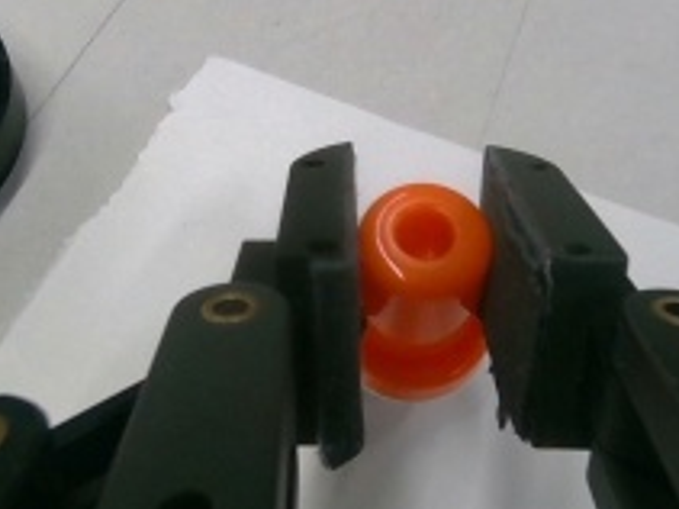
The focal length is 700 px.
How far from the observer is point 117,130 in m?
0.151

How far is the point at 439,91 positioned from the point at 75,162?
0.266ft

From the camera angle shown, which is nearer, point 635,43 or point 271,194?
point 271,194

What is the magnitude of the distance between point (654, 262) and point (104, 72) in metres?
0.126

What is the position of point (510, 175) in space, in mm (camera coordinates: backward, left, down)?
(-102, -25, -11)

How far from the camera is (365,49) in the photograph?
16.7 cm

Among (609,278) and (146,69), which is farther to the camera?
(146,69)

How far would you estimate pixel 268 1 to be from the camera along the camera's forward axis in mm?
173

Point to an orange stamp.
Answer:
(423, 288)

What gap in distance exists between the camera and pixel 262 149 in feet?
0.494

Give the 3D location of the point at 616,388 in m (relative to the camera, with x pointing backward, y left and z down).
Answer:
(-0.077, -0.031, 0.015)

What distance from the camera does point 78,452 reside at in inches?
2.78

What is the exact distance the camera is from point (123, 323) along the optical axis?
0.424 feet

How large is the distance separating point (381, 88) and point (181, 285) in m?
0.065

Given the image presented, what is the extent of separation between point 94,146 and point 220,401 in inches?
3.97

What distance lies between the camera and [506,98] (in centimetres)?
16.3

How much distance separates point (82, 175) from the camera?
5.70 inches

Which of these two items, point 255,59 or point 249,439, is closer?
point 249,439
